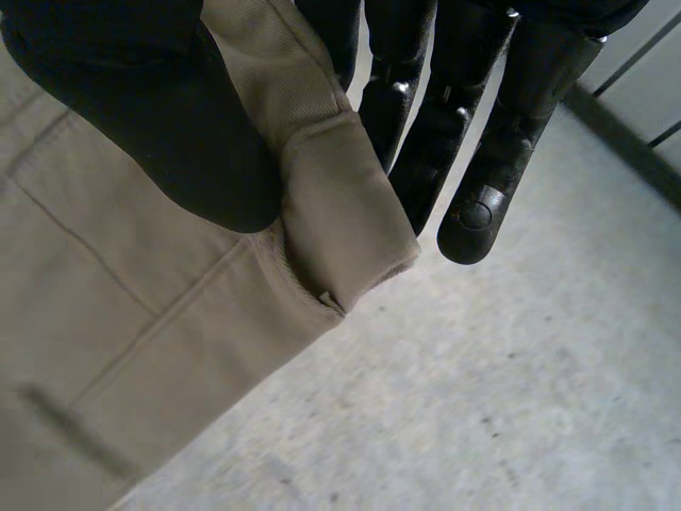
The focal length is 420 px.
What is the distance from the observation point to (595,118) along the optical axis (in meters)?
1.855

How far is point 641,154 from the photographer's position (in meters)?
1.834

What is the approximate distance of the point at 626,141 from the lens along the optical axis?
1856 millimetres
